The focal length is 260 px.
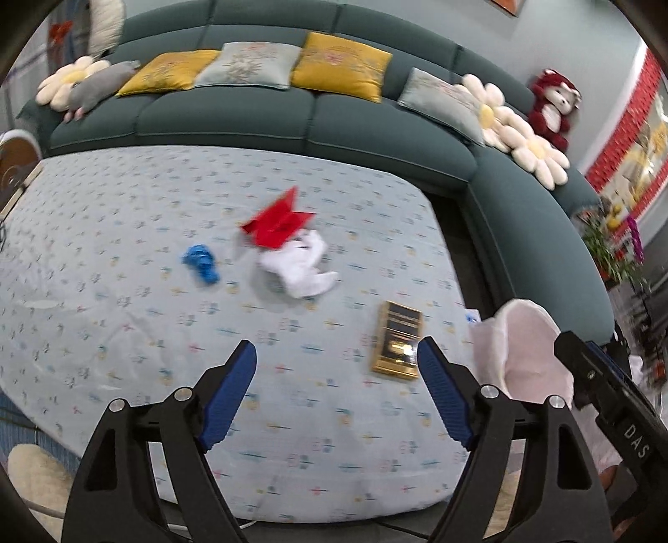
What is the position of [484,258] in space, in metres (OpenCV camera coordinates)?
(0.550, -0.049, 0.838)

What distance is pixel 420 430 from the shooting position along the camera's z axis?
24.0 cm

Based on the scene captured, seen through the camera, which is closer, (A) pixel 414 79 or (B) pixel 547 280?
(B) pixel 547 280

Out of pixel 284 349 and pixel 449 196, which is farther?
pixel 449 196

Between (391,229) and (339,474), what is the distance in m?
0.358

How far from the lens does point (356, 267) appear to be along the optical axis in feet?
1.160

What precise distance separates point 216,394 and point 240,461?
187mm

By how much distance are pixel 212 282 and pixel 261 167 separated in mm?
258

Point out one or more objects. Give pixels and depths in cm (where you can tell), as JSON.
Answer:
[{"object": "red folded paper", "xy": [277, 221], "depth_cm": 35.8}, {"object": "cloth-covered table", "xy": [125, 233], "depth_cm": 29.2}, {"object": "small blue scrap", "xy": [200, 262], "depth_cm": 28.1}, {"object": "fluffy rug", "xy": [29, 467]}, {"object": "black-and-gold box", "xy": [397, 341], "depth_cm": 28.9}, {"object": "teal corner sofa", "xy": [334, 121], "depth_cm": 79.4}]

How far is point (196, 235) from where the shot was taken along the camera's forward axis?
1.062 ft

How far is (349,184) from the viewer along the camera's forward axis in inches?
18.34

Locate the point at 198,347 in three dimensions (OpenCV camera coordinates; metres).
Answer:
(-0.148, 0.082, 0.241)

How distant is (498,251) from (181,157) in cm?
91.6

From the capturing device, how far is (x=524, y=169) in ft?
3.341

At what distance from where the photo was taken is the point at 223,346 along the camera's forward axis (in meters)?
0.250

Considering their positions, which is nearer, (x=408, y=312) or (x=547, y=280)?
(x=408, y=312)

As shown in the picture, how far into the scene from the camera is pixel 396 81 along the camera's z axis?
1.018 meters

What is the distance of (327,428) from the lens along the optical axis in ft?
0.740
